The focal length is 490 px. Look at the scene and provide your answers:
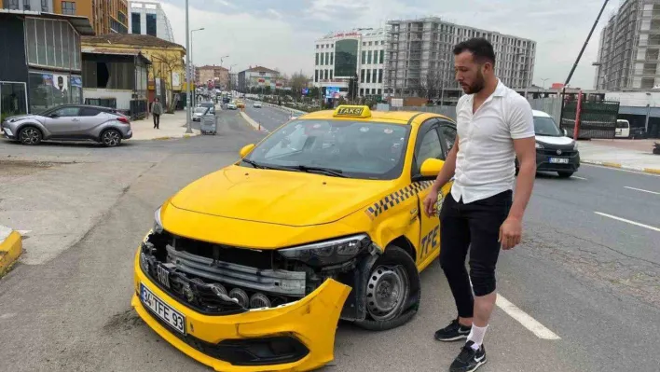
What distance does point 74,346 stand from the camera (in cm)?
337

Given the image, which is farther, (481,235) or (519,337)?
(519,337)

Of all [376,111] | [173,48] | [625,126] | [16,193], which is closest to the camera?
[376,111]

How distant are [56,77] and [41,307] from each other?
24.9 m

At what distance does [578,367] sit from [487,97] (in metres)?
1.91

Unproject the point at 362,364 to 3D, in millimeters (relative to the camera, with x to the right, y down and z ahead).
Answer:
(209, 1156, 3203)

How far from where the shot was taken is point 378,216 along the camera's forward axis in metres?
3.43

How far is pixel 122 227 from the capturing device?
22.0 ft

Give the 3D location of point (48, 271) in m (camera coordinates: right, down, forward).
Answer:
(-2.76, 0.84, 4.83)

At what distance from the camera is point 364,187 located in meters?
3.69

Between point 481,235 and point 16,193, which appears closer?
point 481,235

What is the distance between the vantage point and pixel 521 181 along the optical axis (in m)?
2.88

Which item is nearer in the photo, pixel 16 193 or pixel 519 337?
pixel 519 337

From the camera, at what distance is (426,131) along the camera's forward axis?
15.4 ft

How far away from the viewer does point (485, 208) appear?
301 centimetres

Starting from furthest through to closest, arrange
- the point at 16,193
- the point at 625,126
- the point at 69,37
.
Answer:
the point at 625,126
the point at 69,37
the point at 16,193

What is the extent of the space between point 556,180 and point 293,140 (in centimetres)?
1040

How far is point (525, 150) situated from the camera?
2.85 metres

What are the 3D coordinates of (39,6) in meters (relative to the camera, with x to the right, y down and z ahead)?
(-41.26, -25.57, 70.12)

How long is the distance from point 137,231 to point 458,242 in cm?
464

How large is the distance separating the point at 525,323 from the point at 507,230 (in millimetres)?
1574

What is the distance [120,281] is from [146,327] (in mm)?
1182

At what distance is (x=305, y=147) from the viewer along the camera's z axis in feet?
15.0
